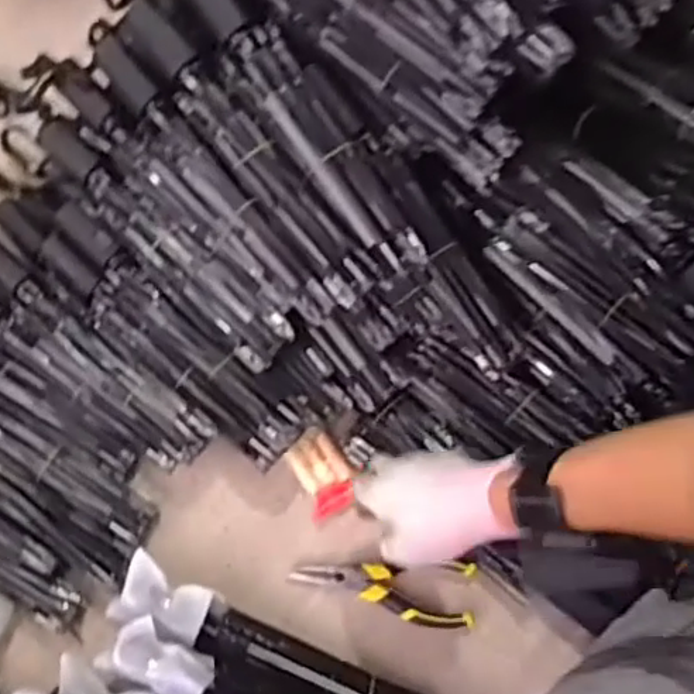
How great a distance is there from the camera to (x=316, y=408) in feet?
2.228

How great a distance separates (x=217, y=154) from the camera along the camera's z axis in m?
0.628

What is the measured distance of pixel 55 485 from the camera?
2.149ft

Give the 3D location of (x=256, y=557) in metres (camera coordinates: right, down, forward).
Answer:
(-0.080, 0.185, 0.683)

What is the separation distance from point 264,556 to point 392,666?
14.4 centimetres

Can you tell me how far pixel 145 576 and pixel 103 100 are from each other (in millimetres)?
393

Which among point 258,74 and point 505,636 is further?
point 505,636

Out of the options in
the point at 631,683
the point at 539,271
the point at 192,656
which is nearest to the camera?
the point at 631,683

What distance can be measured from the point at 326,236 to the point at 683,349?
267 millimetres

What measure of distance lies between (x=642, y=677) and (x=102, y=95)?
0.579 metres

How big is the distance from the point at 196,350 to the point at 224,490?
0.128 meters

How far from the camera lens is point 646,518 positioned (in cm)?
43.7

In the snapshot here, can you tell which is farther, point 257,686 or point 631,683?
point 257,686

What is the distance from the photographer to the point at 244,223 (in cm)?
63.4

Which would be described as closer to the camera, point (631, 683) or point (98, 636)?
point (631, 683)

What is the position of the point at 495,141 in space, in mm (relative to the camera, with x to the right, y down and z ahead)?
(102, -143, 622)

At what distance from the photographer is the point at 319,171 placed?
61.6 centimetres

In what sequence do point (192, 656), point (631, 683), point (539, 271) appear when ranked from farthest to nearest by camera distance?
point (539, 271), point (192, 656), point (631, 683)

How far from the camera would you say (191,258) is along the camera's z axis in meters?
0.662

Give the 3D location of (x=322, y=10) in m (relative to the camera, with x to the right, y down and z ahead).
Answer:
(-0.022, -0.241, 0.627)

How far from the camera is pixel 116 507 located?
0.652 m

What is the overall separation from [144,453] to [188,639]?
16.7 cm

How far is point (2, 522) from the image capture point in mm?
634
